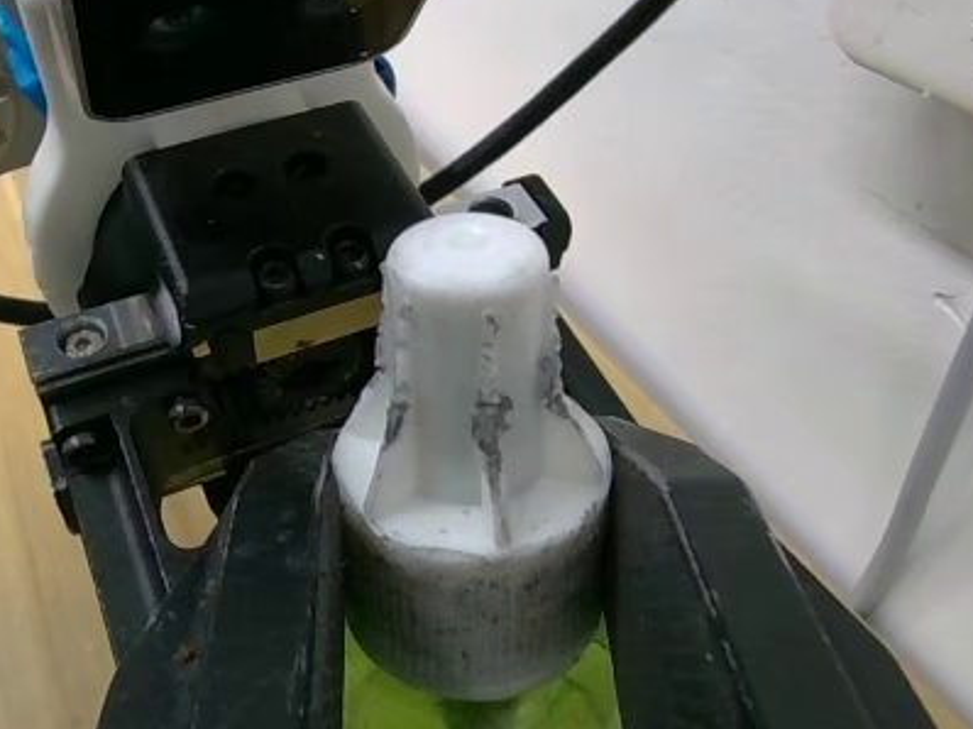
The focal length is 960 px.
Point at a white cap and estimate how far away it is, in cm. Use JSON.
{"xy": [473, 478], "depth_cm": 8.3}
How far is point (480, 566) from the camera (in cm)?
8.2
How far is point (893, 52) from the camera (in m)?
0.22
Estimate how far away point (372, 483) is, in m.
0.09
